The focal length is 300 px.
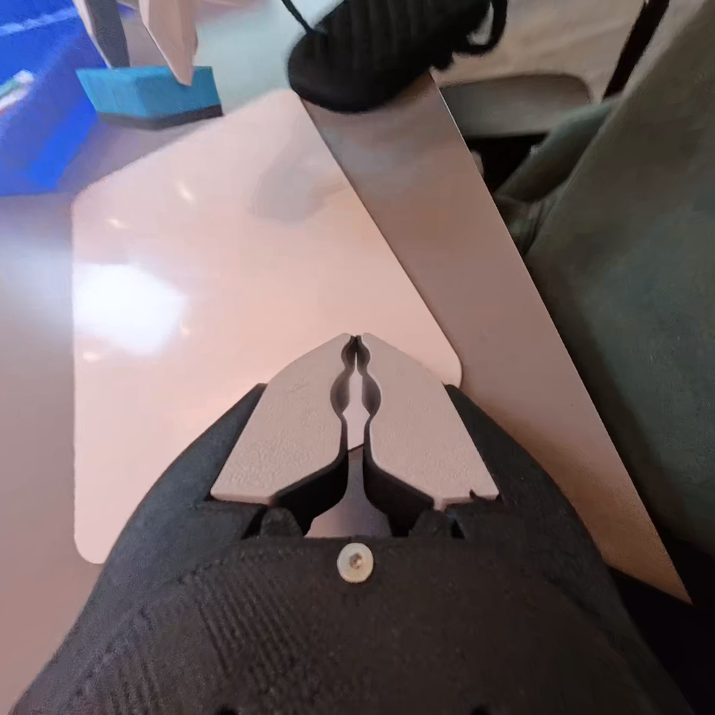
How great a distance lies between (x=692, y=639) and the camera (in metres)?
0.097

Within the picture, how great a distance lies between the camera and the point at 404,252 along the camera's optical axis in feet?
0.622

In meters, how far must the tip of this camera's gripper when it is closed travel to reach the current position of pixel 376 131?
0.190

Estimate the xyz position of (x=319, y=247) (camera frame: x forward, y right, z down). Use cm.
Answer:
(20.4, -2.6, -7.4)

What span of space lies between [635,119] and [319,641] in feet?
0.714

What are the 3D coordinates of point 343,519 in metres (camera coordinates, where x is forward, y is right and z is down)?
(0.144, -0.007, 0.078)

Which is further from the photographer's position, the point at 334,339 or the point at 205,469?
the point at 334,339

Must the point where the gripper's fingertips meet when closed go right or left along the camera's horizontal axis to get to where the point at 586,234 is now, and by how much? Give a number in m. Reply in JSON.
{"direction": "right", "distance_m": 0.115}

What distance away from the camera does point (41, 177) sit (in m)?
0.282

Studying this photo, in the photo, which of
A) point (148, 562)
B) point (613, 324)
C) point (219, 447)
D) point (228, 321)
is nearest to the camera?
point (148, 562)

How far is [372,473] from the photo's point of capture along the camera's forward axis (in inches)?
2.80

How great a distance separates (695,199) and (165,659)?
0.634 ft

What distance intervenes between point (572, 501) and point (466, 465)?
3.75 inches

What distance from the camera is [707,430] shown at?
0.107 m

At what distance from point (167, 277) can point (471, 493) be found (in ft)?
0.805

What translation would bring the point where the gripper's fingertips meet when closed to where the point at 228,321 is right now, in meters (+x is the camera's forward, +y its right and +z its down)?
(0.053, -0.085, -0.015)

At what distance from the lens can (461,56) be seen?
54.54 inches

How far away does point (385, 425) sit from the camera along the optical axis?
0.082 meters

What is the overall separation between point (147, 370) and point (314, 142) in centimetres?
21.4

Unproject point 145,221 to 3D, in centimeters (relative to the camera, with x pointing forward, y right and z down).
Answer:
(25.1, -17.7, -11.4)

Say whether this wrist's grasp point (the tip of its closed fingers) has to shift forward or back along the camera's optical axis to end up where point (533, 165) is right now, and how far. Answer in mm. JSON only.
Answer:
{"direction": "forward", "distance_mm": 93}

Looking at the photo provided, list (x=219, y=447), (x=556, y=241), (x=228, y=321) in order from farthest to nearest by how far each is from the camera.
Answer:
(x=228, y=321), (x=556, y=241), (x=219, y=447)

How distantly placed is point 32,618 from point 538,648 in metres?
0.244

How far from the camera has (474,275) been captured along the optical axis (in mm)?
175

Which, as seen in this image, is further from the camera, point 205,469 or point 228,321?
point 228,321

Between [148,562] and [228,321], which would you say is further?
[228,321]

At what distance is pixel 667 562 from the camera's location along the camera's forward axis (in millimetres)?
116
